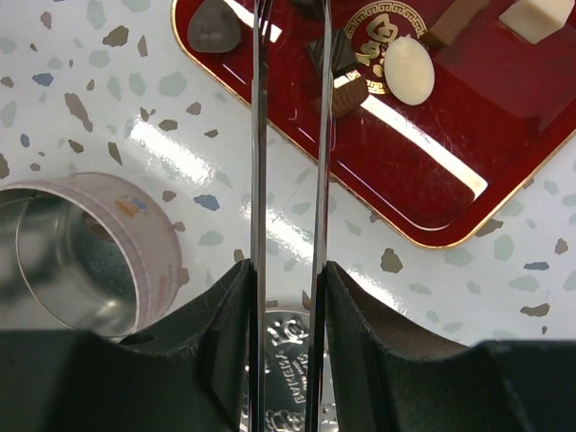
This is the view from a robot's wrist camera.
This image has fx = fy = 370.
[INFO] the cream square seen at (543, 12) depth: 20.3 centimeters
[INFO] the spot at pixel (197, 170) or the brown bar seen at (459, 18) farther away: the spot at pixel (197, 170)
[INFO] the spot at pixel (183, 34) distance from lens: 23.4 centimeters
